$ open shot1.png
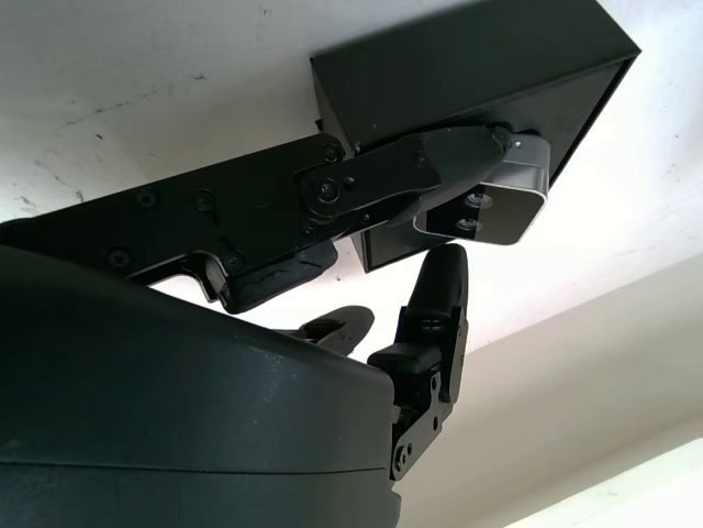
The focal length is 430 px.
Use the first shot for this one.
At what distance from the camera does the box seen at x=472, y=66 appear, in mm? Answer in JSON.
{"result_mm": 116}
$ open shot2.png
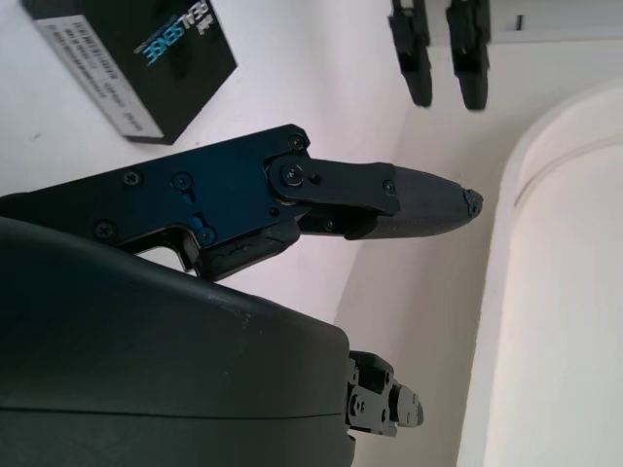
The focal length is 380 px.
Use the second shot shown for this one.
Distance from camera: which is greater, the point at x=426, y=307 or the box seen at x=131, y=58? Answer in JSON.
{"result": "point at x=426, y=307"}
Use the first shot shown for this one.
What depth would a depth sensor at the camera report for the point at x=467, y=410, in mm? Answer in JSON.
{"result_mm": 957}
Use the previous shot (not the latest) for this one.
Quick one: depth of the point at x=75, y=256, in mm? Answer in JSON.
{"result_mm": 70}
